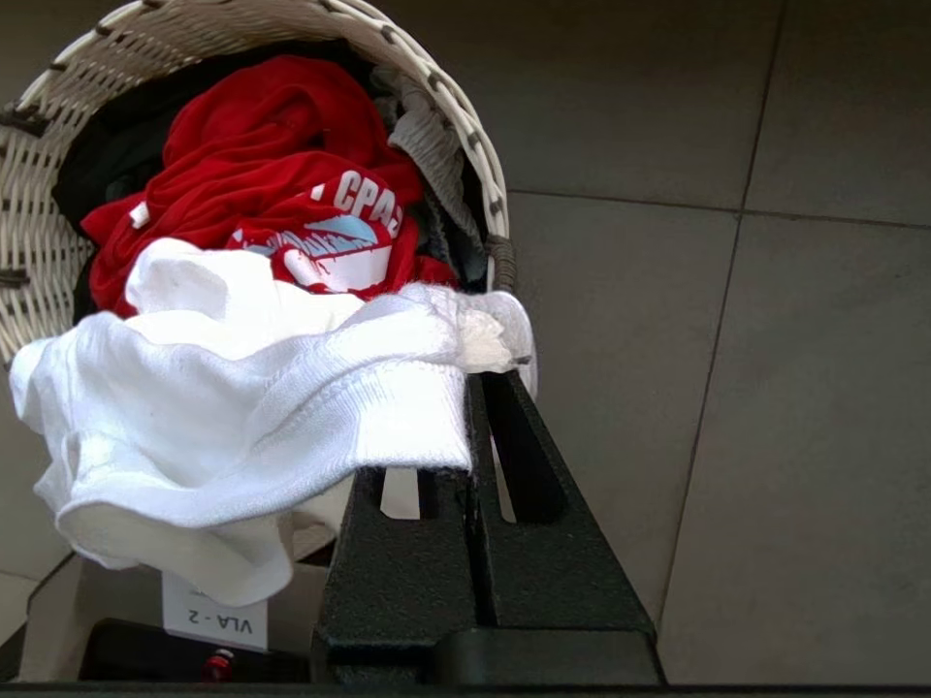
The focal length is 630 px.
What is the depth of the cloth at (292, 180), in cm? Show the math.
Actual span ~ 20.8 cm
Opposite edges: (112, 202), (414, 166)
Apparent span = sqrt((414 - 112)**2 + (202 - 166)**2) = 304 px
Depth = focal length * actual span / apparent span = 630 * 20.8 / 304 = 43.1 cm
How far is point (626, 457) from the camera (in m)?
0.718
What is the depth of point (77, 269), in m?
0.519
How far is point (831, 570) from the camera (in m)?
0.676
